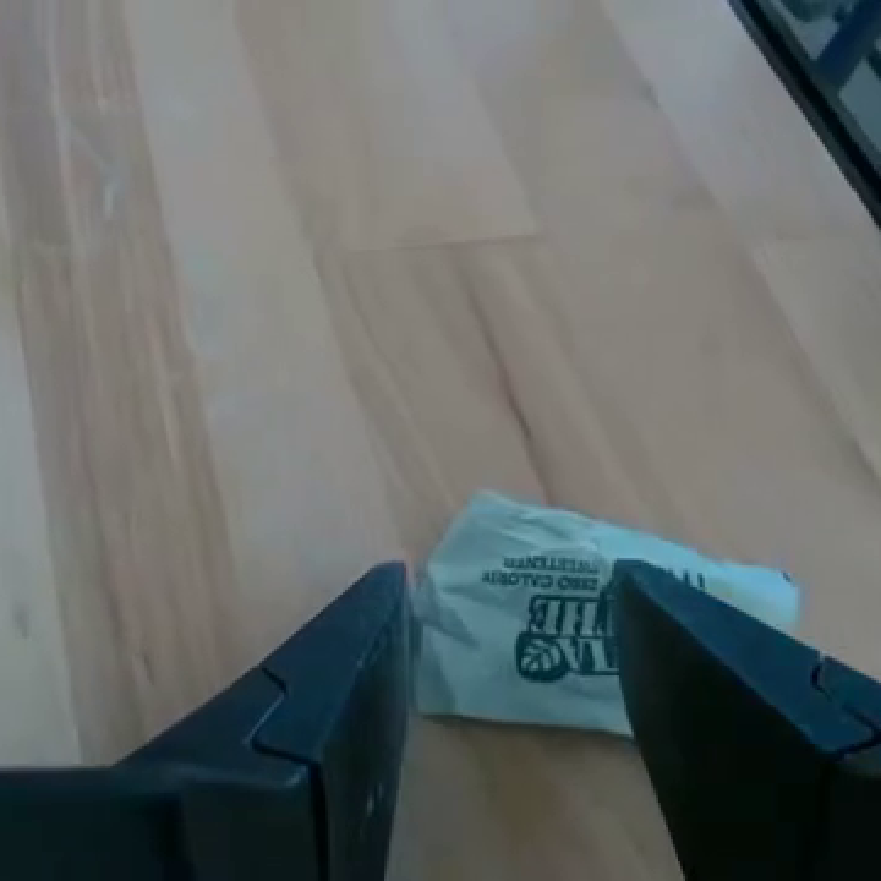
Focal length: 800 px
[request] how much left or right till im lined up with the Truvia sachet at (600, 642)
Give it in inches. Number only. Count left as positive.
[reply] -0.4
